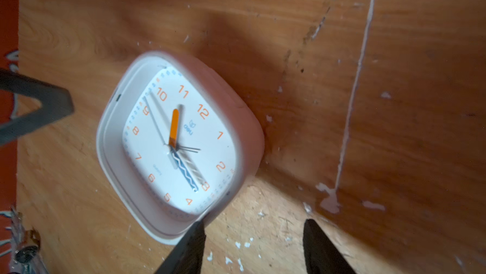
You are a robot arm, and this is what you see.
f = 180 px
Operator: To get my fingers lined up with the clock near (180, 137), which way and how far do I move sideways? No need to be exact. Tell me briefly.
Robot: 2 inches to the left, roughly.
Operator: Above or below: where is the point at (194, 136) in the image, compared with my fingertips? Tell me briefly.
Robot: The point at (194, 136) appears above the fingertips in the image.
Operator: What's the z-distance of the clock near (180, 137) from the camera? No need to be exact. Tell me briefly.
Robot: It's about 5 inches away.
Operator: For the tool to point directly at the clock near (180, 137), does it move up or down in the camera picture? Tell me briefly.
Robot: That's a move up.
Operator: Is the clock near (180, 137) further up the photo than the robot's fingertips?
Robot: Yes.
